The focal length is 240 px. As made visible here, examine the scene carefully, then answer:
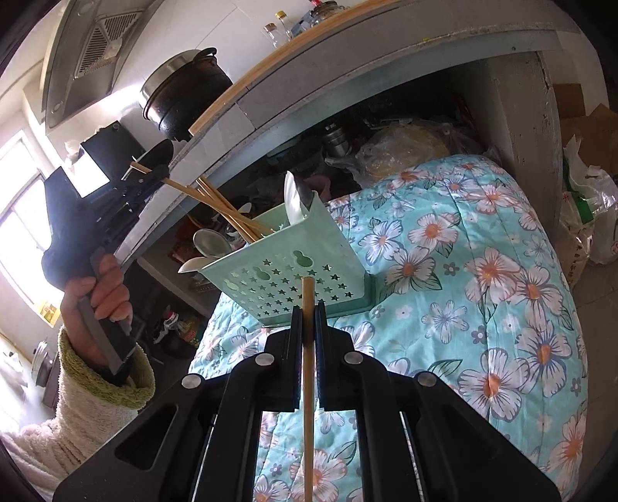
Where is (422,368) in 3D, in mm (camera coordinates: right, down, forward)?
(104, 101, 177)

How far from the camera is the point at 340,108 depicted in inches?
12.45

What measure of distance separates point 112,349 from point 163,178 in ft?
0.625

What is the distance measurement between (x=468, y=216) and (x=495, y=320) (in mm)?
145

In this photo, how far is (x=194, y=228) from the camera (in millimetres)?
1166

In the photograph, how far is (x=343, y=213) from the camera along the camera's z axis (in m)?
0.422

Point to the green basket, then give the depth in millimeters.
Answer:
(294, 270), 252 millimeters

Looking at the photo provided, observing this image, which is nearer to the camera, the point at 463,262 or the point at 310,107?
the point at 463,262

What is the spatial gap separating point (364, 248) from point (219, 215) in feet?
3.199

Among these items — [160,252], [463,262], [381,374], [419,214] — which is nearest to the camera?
[381,374]

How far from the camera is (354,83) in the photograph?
0.266m

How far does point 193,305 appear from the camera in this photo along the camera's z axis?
46.23 inches

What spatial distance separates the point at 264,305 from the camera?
1.037ft

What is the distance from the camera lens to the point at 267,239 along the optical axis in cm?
22.5

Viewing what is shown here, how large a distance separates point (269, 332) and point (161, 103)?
0.640m

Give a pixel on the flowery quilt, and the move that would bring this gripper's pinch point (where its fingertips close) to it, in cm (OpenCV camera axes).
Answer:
[483, 278], offset (17.3, -1.3, 5.7)

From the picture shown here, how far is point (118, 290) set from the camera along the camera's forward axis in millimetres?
180

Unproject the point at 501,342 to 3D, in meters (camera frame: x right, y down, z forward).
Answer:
(0.163, 0.073, 0.138)

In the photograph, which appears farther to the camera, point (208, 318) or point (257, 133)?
point (208, 318)
